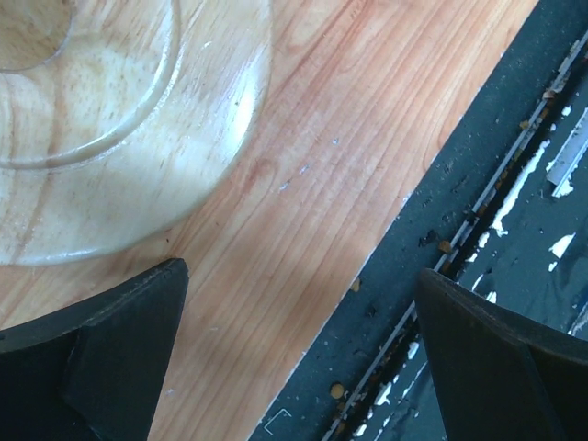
Can you tell how far the point at (514, 115) is from the camera in millimetres? Digits only.
185
Judging by depth only, is the point at (85, 183) nearer to the viewer than the point at (218, 194)? Reply YES or NO.
YES
Of the point at (292, 256) and the point at (107, 194), which sits deeper in the scene?
point at (292, 256)
Now find how far the point at (292, 256) is from the point at (49, 372). (Unit: millimetres) Digits only.
101
Could you estimate how far the point at (49, 372) is from the camera in millimetres? Digits only.
70
Determine whether the point at (527, 39) is located at a distance greater than 250 mm from the camera. Reply YES or NO.
NO
Estimate the true distance between the point at (527, 39) and the point at (107, 194). (Unit: millimetres) Digits only.
196
